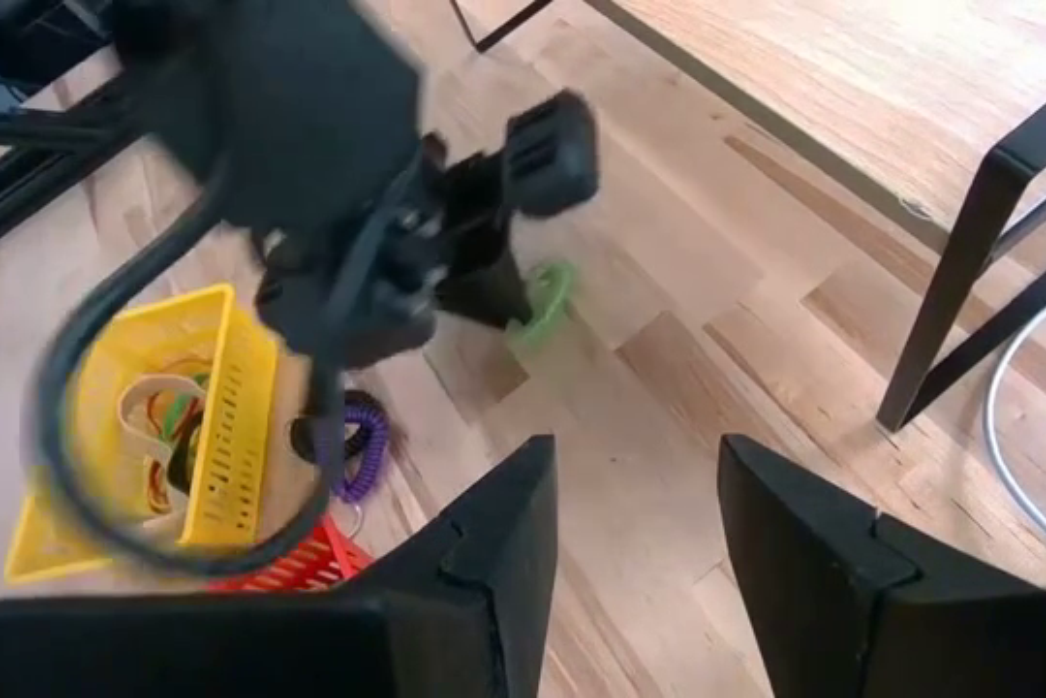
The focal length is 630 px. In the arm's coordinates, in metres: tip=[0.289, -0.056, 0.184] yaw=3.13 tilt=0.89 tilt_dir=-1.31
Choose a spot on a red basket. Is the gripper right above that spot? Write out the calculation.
Red basket: pixel (326, 561)
Where the gripper would land: (758, 592)
Gap right in the image ≈ -0.197 m
Gap up in the image ≈ 0.016 m
Image right, in the arm's axes = (cos(yaw), sin(yaw)) = (cos(3.13), sin(3.13)) = (-1.000, 0.012)
Image up, in the arm's axes = (-sin(yaw), cos(yaw)) = (-0.012, -1.000)
Move = gap right * image right + gap up * image up = -0.197 * (-1.000, 0.012) + 0.016 * (-0.012, -1.000) = (0.197, -0.018) m
New position = tip + move = (0.289, -0.056) + (0.197, -0.018) = (0.486, -0.074) m
Length of the move = sqrt(0.197^2 + (-0.018)^2) = 0.198 m
Lined up (within 0.02 m)? 0.198 >= 0.02, so no
